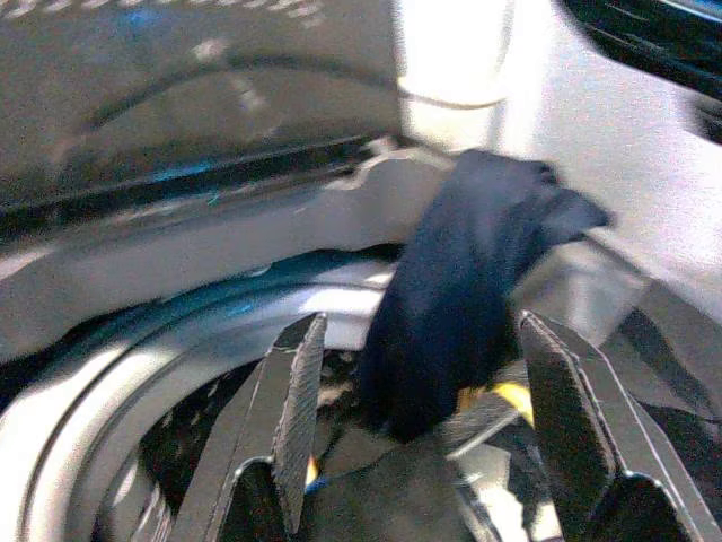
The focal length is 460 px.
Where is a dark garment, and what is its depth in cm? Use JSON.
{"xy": [500, 211], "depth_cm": 33.0}
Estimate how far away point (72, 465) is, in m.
0.35
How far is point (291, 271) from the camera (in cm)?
51.8
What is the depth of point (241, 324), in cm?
52.4
